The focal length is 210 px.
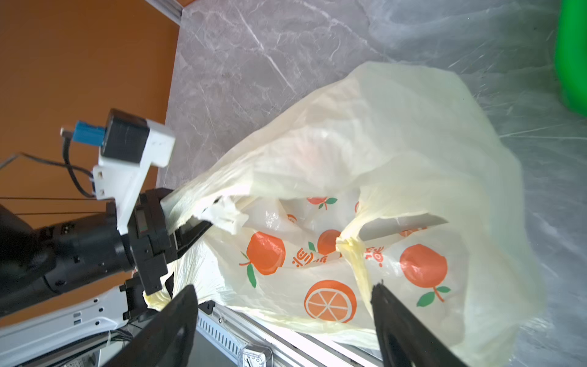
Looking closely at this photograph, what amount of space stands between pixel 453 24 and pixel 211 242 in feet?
1.375

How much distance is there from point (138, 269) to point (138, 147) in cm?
10.0

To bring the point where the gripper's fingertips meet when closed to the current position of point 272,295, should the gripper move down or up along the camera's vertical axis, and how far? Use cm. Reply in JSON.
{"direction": "down", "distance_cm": 8.1}

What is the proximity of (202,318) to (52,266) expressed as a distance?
0.403m

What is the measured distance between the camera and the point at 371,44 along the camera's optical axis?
33.9cm

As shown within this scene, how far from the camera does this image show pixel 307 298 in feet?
0.766

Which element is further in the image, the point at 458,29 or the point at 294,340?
the point at 294,340

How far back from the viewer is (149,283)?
18.7 centimetres

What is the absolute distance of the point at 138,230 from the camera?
0.603 feet

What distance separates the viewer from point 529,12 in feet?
0.794

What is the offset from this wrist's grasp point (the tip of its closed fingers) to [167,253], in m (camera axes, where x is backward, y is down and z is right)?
(-0.106, 0.019, -0.116)

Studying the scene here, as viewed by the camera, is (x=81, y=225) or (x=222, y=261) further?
(x=222, y=261)

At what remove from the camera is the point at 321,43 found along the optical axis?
38.9cm

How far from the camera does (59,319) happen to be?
321mm

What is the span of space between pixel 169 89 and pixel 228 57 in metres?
0.320

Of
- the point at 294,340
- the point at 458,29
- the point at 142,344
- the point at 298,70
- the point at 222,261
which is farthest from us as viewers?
the point at 298,70

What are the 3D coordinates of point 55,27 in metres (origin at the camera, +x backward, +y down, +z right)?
(-0.508, -0.349, -0.576)

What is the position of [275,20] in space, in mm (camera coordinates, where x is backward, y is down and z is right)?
(-458, -328, -27)

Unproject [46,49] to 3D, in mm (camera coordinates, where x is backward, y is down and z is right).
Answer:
(-500, -294, -588)

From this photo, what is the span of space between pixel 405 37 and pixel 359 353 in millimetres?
449

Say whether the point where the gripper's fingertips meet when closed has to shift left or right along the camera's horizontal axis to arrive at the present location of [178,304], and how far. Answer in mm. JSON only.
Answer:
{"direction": "left", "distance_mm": 41}

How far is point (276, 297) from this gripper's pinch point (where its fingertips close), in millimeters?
169

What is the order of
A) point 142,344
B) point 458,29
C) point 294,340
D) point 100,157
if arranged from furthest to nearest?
point 294,340 > point 458,29 > point 100,157 > point 142,344

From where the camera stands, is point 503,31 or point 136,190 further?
point 503,31

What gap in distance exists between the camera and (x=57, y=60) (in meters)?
0.515

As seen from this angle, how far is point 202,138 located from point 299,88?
0.305m

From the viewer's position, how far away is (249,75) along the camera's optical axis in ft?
1.592
